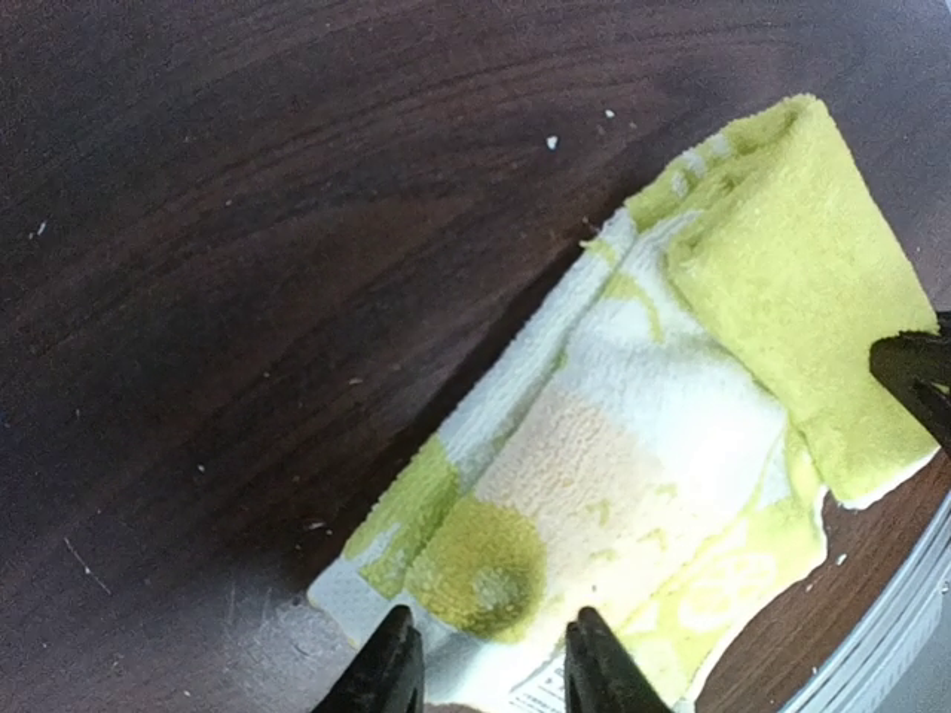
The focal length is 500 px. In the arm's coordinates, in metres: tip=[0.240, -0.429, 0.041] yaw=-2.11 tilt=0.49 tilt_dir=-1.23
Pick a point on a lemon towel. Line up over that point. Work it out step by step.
Lemon towel: at (618, 471)
Where the gripper would land: (483, 616)
Error right in the image ≈ 0.033 m
Error up in the image ≈ 0.029 m
Image right, in the arm's axes = (cos(yaw), sin(yaw)) = (cos(-2.11), sin(-2.11)) = (-0.513, -0.858)
Image up, in the arm's axes = (-sin(yaw), cos(yaw)) = (0.858, -0.513)
Move = error right × image right + error up × image up = 0.033 × (-0.513, -0.858) + 0.029 × (0.858, -0.513) = (0.008, -0.043) m
New position = tip + move = (0.240, -0.429) + (0.008, -0.043) = (0.248, -0.472) m
Length of the move = √(0.008² + (-0.043)²) = 0.044 m
Lined up already (within 0.02 m)? 0.044 ≥ 0.02, so no
